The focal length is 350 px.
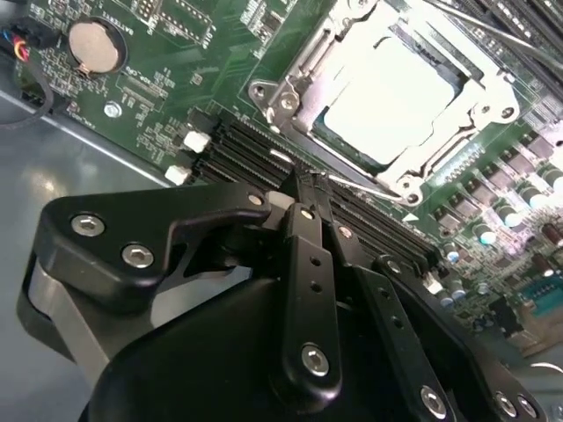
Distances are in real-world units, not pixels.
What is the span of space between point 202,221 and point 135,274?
0.028 m

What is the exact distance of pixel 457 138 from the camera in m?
0.156

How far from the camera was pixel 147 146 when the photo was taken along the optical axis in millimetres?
172

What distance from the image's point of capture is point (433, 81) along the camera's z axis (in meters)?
0.138

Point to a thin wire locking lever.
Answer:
(354, 184)

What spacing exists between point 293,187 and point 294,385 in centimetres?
9.3

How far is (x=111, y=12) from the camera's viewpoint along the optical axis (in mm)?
139

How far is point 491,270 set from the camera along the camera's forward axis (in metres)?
0.204

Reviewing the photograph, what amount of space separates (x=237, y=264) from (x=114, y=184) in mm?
85

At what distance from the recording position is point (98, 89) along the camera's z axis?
0.514ft

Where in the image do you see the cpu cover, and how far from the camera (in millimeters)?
(306, 63), 140 millimeters

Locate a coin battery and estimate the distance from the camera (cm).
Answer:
[92, 46], 14.1 cm

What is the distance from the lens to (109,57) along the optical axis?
143mm

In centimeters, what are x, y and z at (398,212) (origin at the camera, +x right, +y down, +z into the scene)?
(6.3, 0.2, 18.4)

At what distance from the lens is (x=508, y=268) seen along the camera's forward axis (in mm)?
202

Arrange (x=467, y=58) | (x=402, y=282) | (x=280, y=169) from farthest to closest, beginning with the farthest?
(x=280, y=169)
(x=467, y=58)
(x=402, y=282)

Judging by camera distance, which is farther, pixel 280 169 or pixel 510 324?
pixel 510 324

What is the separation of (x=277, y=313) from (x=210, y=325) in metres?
0.015

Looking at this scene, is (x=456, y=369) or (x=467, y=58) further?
(x=467, y=58)

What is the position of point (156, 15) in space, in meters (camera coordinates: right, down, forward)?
(-0.050, -0.078, 0.138)
